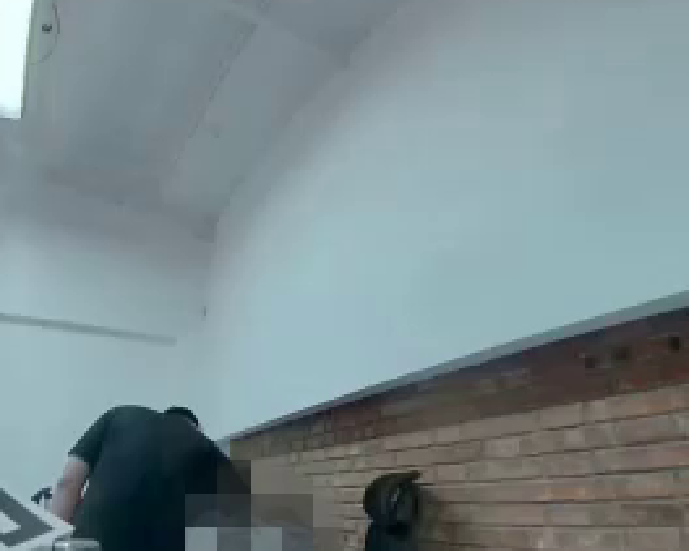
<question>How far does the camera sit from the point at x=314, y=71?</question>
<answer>207 centimeters</answer>
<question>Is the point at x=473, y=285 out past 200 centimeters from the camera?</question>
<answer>no</answer>
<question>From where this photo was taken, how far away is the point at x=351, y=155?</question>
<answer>163 centimeters</answer>
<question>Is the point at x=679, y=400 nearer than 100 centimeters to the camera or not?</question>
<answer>yes</answer>
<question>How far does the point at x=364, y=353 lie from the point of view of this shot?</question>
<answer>120 centimeters</answer>
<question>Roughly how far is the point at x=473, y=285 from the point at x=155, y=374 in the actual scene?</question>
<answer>209 centimeters</answer>
